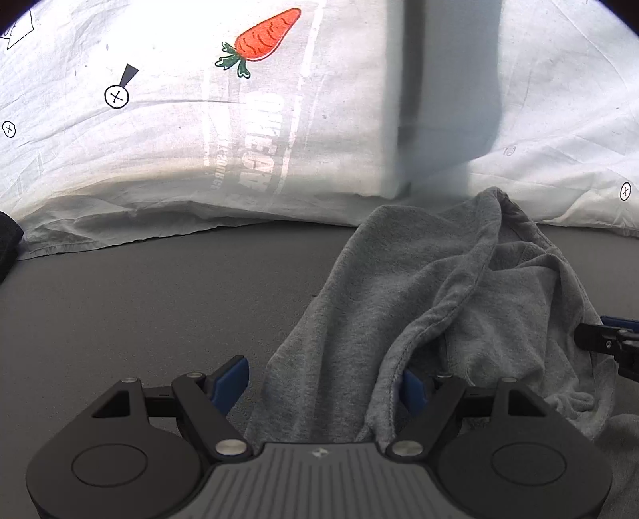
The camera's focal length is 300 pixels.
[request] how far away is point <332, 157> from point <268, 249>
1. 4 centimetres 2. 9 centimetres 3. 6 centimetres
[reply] 2. 9 centimetres
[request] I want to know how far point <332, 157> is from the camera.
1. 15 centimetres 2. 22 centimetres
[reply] 2. 22 centimetres
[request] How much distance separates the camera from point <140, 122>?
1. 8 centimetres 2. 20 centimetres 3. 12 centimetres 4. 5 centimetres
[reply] 2. 20 centimetres
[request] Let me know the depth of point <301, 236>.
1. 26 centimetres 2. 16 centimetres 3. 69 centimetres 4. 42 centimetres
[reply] 1. 26 centimetres
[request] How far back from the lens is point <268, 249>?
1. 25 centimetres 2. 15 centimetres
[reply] 1. 25 centimetres
